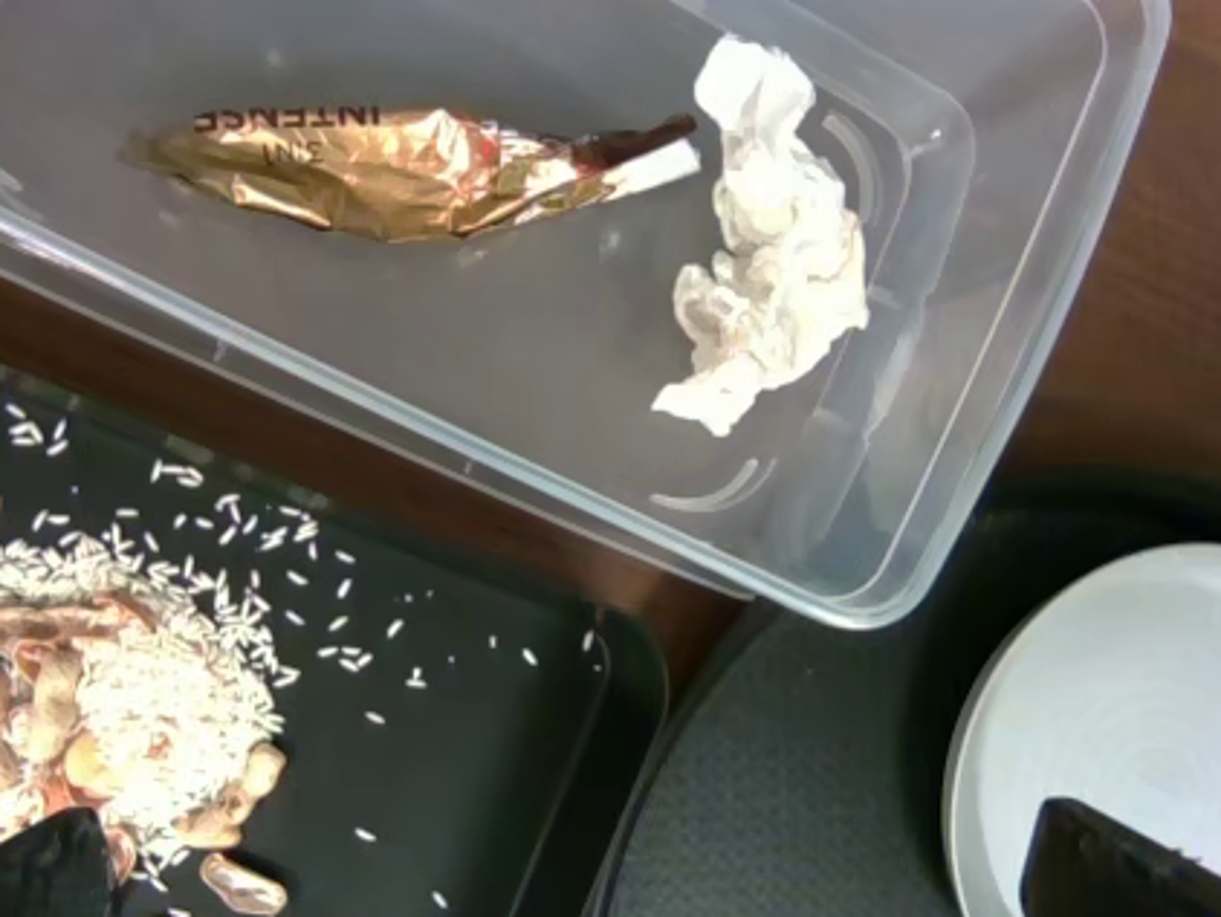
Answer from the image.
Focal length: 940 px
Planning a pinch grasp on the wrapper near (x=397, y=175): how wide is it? Close to 3.6 cm.
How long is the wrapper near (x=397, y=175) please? I'd say 15.5 cm.
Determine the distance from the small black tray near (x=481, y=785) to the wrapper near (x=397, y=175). Approximately 19.4 cm.
